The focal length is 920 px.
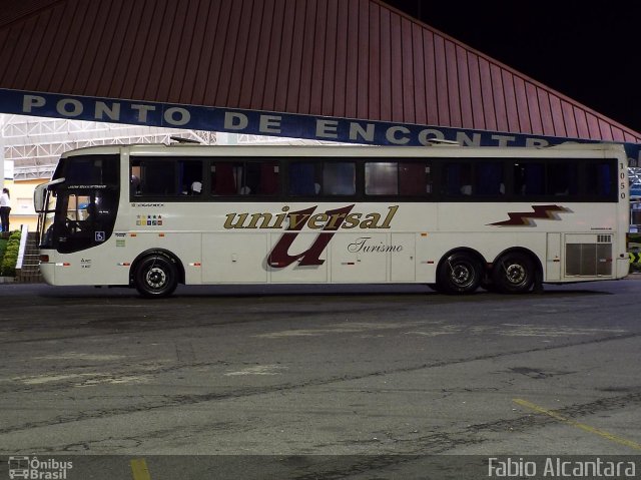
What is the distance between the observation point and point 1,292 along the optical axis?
22.8 m

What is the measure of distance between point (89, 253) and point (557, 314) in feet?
33.5

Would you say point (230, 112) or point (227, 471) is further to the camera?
point (230, 112)

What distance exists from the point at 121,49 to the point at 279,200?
413 inches

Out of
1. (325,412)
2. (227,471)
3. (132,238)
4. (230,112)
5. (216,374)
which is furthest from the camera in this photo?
(230,112)

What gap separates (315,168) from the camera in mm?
21344

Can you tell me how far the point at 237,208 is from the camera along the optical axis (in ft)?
68.6

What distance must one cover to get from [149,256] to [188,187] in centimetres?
177

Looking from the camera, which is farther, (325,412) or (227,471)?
(325,412)

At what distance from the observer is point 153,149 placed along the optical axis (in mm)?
21000

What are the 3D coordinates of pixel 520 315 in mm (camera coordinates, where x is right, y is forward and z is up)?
(3636, 16750, -1367)

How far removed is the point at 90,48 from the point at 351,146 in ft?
36.7

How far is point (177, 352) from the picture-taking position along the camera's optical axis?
11891 mm

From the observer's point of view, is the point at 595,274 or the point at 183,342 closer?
the point at 183,342

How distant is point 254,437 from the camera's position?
23.3 feet

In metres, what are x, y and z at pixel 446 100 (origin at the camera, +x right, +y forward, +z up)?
(3.96, 28.97, 4.38)

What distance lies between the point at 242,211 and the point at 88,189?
351 centimetres

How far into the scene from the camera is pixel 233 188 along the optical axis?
21.0 m

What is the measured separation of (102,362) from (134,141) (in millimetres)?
50296

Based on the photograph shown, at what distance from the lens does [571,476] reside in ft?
19.8

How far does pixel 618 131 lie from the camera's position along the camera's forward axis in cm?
2992

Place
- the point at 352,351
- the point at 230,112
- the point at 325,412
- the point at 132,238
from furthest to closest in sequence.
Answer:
1. the point at 230,112
2. the point at 132,238
3. the point at 352,351
4. the point at 325,412

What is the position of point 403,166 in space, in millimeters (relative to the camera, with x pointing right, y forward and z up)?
(1939, 21594, 1715)
